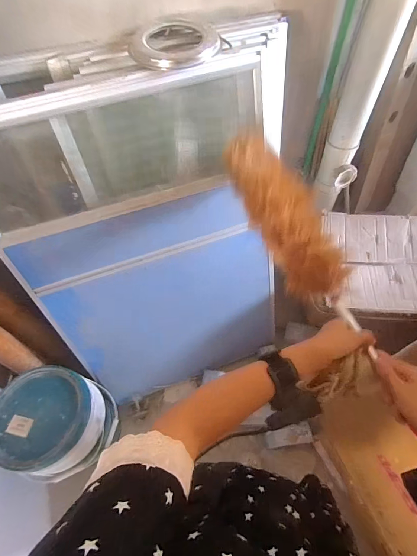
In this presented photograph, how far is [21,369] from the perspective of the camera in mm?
1012

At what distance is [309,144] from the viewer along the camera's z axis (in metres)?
1.154

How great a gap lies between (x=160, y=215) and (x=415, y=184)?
117.6cm

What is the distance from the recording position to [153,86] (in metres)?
0.652

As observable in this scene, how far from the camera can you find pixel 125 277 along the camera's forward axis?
120.0cm

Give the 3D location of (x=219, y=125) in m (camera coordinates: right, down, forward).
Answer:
(0.028, -0.381, 0.737)

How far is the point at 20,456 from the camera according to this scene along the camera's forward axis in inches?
33.84

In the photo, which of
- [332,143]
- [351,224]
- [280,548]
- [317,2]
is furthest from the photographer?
[351,224]

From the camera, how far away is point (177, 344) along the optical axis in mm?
1429

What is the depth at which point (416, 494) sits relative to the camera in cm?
32.5

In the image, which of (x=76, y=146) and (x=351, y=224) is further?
(x=351, y=224)

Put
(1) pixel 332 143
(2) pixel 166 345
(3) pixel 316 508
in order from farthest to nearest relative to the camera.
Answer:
1. (2) pixel 166 345
2. (1) pixel 332 143
3. (3) pixel 316 508

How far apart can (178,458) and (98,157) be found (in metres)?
0.726

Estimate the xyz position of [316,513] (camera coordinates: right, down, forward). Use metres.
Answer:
(0.143, 0.312, 0.390)

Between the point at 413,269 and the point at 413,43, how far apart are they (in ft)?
2.434

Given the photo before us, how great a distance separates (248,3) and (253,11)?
22 mm

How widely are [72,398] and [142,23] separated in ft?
3.470

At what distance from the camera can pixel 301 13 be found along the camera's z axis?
835 mm

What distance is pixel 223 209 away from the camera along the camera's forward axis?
929mm

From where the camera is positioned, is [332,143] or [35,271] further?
[332,143]

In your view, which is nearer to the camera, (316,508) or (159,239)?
(316,508)

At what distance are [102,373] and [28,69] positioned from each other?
1.024 meters

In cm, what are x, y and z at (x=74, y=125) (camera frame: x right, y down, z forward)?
(-32.5, -37.0, 71.4)
